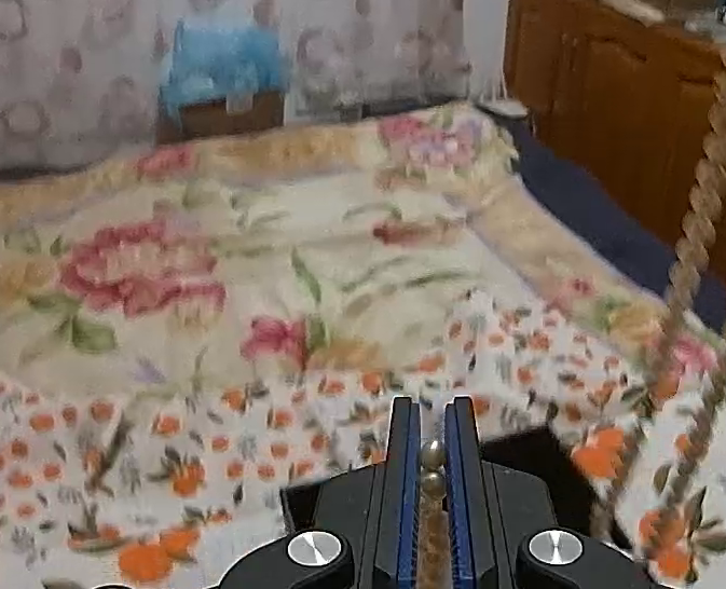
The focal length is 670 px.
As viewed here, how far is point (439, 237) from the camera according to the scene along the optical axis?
1083 millimetres

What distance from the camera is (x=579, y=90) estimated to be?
1.889m

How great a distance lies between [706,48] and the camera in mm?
1370

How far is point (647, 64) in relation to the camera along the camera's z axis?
157.0 centimetres

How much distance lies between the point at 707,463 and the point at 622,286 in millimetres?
664

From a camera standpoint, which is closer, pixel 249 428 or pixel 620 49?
pixel 249 428

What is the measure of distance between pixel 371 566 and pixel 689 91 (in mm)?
1683

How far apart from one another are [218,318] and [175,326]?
0.201 ft

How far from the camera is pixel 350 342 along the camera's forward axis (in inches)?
34.01

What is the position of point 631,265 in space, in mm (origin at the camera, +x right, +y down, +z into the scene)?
(434, -43, 1015)

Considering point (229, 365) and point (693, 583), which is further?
point (229, 365)

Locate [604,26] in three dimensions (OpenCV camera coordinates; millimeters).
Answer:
(684, -768, 1703)

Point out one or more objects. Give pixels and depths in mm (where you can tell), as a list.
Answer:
- twisted beige beaded necklace (702, 203)
- floral bedspread (219, 264): 1015 mm

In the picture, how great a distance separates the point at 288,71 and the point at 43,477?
161.5 cm

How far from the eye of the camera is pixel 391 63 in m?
2.040

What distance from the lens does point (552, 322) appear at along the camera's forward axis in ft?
2.911

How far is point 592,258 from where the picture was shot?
1.036 metres

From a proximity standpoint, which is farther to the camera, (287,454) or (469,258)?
(469,258)
